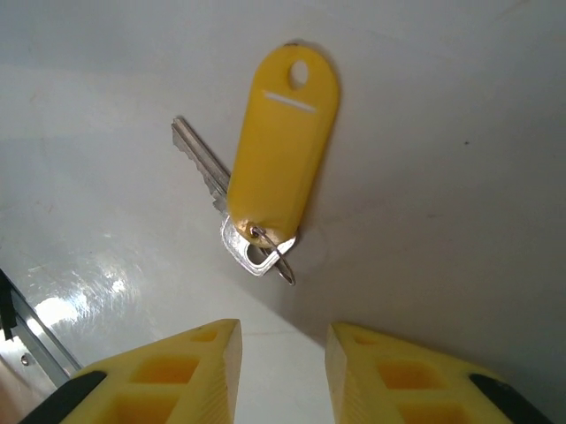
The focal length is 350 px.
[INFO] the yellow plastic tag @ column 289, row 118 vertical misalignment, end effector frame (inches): up by 2.2
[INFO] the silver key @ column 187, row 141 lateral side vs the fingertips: left
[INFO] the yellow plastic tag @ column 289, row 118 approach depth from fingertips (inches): 0.2
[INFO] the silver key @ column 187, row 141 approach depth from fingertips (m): 0.031
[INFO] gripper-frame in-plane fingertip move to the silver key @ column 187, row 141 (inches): left by 1.1 and up by 1.8
